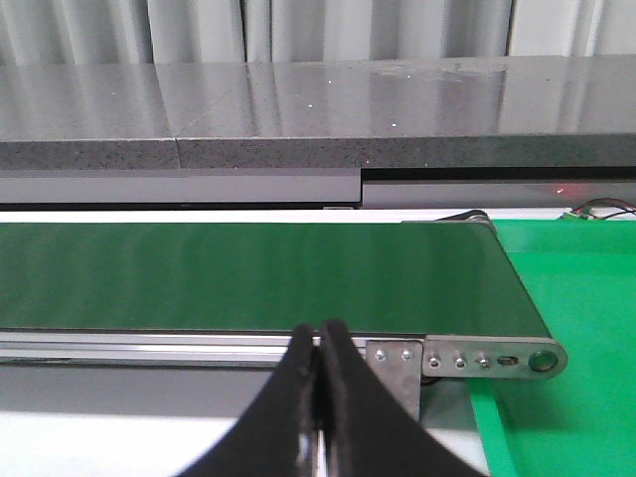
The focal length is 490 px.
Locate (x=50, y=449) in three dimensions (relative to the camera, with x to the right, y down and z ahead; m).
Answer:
(-0.166, 0.140, 0.310)

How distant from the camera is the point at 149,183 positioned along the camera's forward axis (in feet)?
2.008

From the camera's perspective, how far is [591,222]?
1.610ft

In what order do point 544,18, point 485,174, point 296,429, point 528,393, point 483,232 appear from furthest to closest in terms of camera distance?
1. point 544,18
2. point 485,174
3. point 483,232
4. point 528,393
5. point 296,429

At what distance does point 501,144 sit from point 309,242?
0.948ft

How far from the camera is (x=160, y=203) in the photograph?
63.1 centimetres

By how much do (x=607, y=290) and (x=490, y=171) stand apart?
0.207 m

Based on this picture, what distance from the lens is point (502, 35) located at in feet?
3.478

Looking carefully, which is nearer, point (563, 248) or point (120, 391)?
point (120, 391)

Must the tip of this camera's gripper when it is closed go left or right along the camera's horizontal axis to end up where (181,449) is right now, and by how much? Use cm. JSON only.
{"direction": "left", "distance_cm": 8.6}

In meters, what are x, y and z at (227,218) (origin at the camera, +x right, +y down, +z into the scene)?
(-0.107, -0.011, 0.598)

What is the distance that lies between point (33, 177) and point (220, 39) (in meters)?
0.591

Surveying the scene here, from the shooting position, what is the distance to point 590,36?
41.10 inches

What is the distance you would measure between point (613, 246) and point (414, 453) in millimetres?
509

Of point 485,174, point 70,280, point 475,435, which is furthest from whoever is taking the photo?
point 485,174

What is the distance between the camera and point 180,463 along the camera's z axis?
0.299 meters

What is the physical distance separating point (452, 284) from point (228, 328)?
0.153 meters

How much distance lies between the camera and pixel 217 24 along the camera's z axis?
1057 mm

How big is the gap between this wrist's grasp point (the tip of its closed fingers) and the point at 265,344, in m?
0.188

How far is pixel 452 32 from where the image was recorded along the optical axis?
104.5cm

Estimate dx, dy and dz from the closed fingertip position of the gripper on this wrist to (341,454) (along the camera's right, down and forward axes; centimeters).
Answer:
(0.1, -0.1, -5.0)

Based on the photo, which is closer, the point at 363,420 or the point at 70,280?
the point at 363,420

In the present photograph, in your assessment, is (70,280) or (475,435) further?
(70,280)

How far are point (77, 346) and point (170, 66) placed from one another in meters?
0.859

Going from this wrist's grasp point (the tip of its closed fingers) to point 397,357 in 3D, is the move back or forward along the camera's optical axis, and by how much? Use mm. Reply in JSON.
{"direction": "forward", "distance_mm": 176}

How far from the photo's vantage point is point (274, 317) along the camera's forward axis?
310 mm

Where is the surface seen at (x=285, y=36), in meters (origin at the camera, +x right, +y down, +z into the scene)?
(-0.063, -0.412, 1.062)
